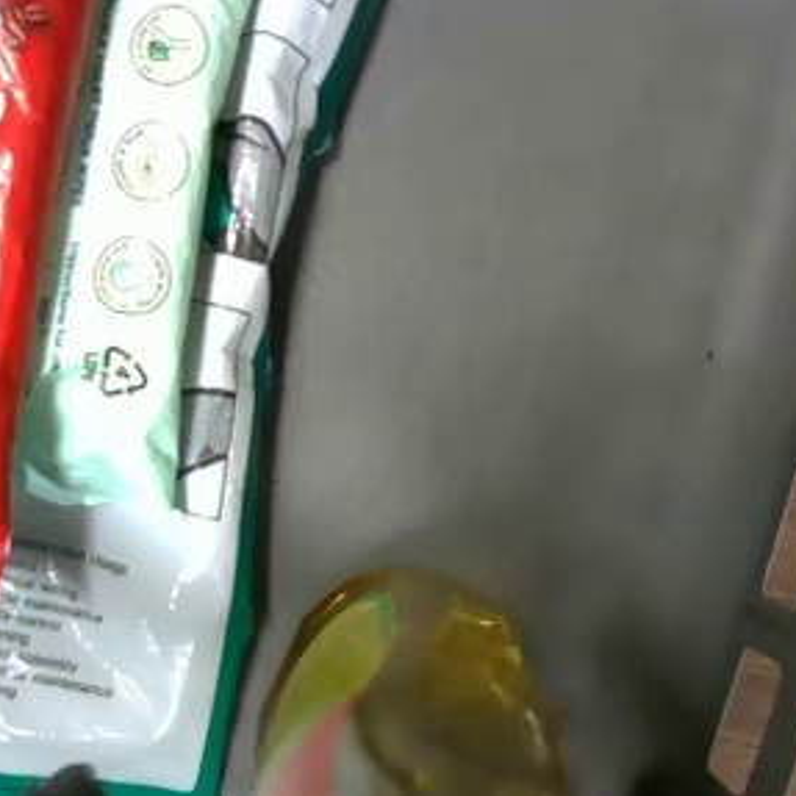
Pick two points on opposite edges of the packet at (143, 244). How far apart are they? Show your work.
True span ≈ 2.1 cm
Edge pixels: (67, 233), (196, 253)
Span in the image = √((196 − 67)² + (253 − 233)²) = 131 px
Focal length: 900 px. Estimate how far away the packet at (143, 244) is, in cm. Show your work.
Distance from the camera = focal length × true span / span in the image = 900 × 2.1 / 131 = 14.4 cm
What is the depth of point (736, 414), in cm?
17.7
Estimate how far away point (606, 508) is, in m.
0.180
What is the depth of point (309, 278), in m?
0.172
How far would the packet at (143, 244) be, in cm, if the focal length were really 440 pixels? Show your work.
Distance from the camera = focal length × true span / span in the image = 440 × 2.1 / 131 = 7.1 cm
